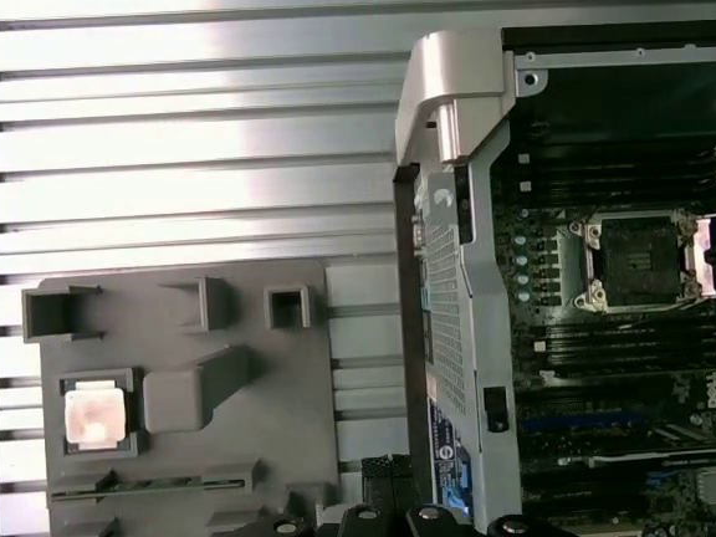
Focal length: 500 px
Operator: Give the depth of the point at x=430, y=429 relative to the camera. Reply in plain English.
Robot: Looking through the camera, the point at x=430, y=429 is about 36.0 centimetres away.
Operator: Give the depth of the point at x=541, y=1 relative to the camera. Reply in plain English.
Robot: Looking through the camera, the point at x=541, y=1 is about 40.0 centimetres away.
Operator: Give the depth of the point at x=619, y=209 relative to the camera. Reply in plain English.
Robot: Looking through the camera, the point at x=619, y=209 is about 36.8 centimetres away.
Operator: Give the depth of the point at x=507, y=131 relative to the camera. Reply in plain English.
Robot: Looking through the camera, the point at x=507, y=131 is about 23.4 centimetres away.
